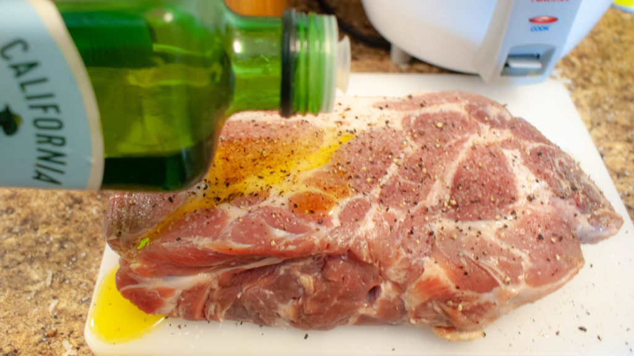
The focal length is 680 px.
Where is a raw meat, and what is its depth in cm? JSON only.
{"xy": [363, 221], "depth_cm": 28.8}
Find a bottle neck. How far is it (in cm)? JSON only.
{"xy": [286, 62], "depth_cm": 23.7}
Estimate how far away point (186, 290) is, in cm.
29.6
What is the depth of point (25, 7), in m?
0.215
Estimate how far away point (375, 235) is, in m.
0.287
